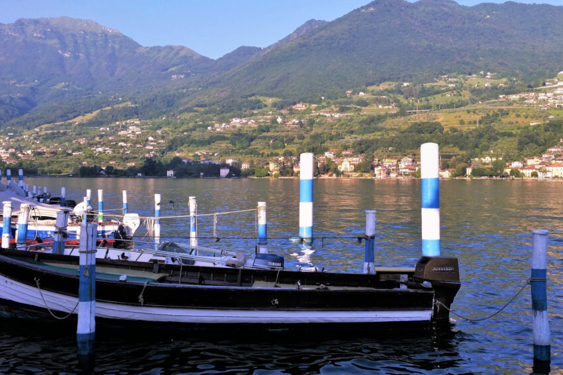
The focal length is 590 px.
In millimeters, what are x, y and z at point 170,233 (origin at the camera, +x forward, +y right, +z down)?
(32450, -6146, 2515)

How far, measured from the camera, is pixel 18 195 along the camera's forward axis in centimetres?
3985

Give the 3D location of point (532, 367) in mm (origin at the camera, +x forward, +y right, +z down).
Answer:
(10511, 4424, 3172)

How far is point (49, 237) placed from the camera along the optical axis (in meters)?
24.7

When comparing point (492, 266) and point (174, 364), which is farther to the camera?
point (492, 266)

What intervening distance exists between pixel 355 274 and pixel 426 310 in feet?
6.31

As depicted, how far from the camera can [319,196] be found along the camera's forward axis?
7017 cm

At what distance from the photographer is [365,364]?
35.3ft

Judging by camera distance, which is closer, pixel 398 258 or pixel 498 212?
pixel 398 258

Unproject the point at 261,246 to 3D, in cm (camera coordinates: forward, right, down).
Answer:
(1903, -63, 190)

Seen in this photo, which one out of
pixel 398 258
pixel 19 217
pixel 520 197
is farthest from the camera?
pixel 520 197

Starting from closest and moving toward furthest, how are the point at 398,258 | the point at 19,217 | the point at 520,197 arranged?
1. the point at 19,217
2. the point at 398,258
3. the point at 520,197

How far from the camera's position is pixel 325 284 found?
13.2 meters

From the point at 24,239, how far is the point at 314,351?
12122mm

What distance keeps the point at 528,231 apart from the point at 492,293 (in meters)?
17.4

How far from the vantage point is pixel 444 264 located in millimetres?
12306

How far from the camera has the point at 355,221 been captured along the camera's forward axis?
38.8 meters

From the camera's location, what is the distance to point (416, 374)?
10333 mm

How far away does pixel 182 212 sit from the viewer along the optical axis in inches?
1818

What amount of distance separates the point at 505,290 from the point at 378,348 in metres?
6.96

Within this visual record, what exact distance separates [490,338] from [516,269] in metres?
9.26

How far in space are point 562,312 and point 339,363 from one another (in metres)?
6.75

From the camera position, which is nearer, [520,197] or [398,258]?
[398,258]
